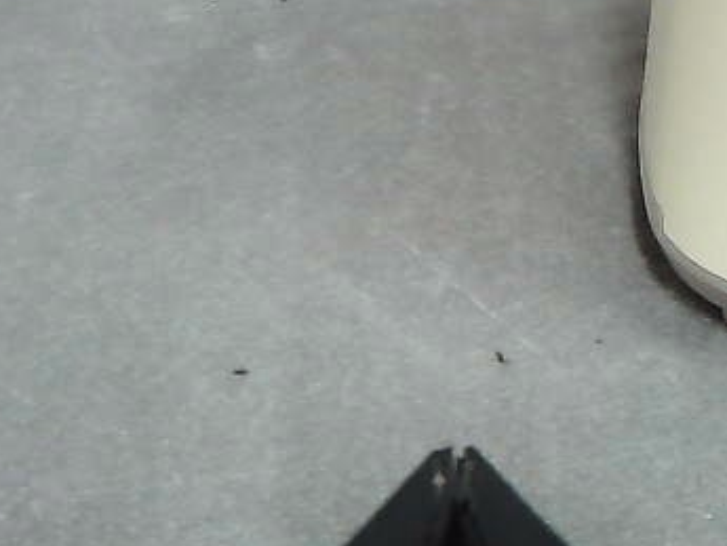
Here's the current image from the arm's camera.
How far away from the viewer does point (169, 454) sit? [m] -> Its depth is about 0.249 m.
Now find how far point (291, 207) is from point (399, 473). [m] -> Roughly 0.120 m.
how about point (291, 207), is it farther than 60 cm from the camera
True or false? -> false
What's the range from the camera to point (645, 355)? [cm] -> About 25.5 cm from the camera.
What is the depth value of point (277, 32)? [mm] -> The camera is 426 mm from point (277, 32).
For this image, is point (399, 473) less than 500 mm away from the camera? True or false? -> true
